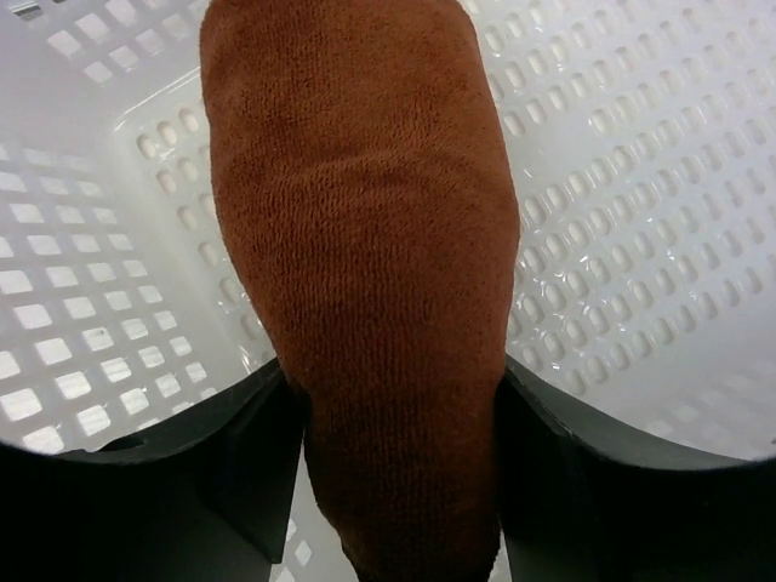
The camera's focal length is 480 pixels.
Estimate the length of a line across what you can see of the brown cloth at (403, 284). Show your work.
Actual size ~ 6.3 cm
Endpoints: (252, 300), (512, 274)
Size in the image = sqrt((512 - 252)**2 + (300 - 274)**2) = 261 px
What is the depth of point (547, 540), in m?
0.085
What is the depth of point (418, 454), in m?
0.105
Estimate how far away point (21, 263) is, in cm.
18.6
